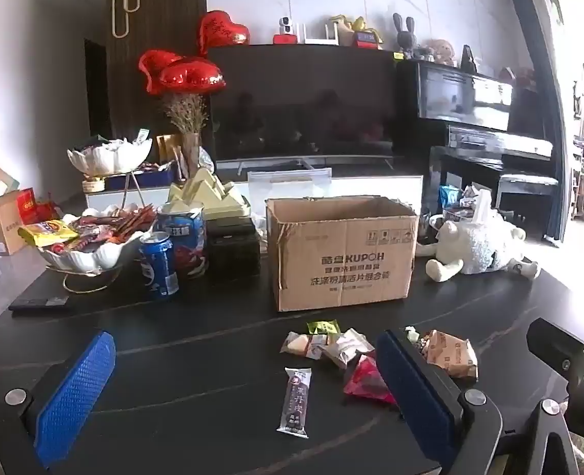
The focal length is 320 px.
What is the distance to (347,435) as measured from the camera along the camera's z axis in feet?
0.939

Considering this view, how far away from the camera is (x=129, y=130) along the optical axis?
5.611 feet

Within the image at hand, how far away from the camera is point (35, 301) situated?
0.456m

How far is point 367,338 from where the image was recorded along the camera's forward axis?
43.9cm

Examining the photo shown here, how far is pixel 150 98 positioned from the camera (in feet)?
5.436

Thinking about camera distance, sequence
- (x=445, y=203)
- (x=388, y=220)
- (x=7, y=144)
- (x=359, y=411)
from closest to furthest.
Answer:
(x=359, y=411), (x=388, y=220), (x=445, y=203), (x=7, y=144)

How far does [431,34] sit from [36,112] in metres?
3.420

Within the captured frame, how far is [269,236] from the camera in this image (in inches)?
20.84

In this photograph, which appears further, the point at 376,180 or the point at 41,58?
the point at 41,58

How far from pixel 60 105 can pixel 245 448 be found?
11.783 ft

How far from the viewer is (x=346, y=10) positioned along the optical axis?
167.3cm

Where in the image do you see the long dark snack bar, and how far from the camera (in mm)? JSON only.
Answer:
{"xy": [295, 403], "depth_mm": 314}

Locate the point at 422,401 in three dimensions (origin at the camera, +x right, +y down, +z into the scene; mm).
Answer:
(40, 47, 78)

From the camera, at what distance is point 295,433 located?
0.278m

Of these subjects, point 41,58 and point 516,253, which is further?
point 41,58

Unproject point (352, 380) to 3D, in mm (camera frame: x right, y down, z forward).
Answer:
(76, 166, 340)

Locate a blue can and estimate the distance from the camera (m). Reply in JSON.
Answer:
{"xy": [159, 264], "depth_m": 0.496}

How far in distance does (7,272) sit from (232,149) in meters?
1.636

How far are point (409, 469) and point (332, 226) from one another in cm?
33.3
